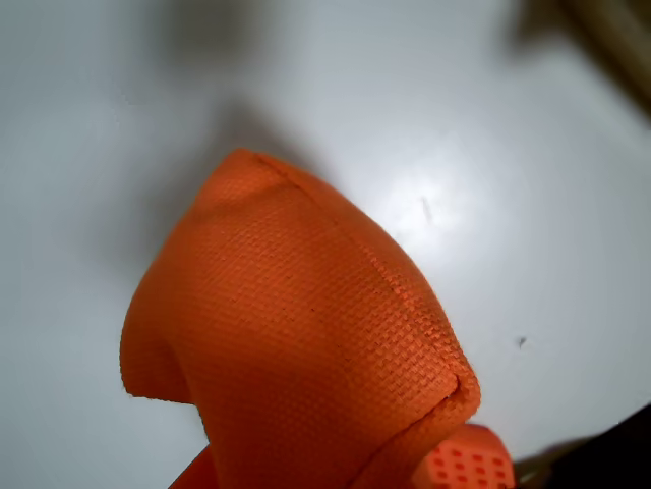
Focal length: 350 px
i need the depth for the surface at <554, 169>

About 15.2cm

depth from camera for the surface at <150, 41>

About 13.5cm

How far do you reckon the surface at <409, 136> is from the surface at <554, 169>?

About 6.5cm

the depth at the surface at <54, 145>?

About 15.1cm

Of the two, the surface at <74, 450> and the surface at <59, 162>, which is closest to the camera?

The surface at <59, 162>

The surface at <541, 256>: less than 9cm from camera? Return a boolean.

False

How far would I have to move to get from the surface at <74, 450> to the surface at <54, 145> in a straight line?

About 19.6cm

